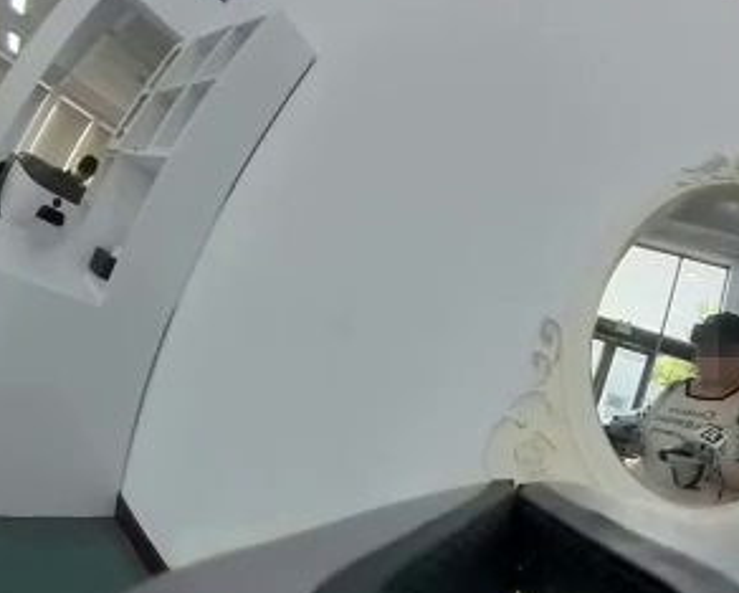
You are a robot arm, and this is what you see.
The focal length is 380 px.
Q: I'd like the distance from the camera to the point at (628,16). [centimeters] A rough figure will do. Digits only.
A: 73
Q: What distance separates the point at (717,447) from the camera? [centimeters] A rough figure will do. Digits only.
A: 40
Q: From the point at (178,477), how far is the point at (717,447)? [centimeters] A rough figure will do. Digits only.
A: 137
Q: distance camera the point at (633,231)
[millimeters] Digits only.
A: 547
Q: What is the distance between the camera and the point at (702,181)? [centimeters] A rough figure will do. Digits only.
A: 49
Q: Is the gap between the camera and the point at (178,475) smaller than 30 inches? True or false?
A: false
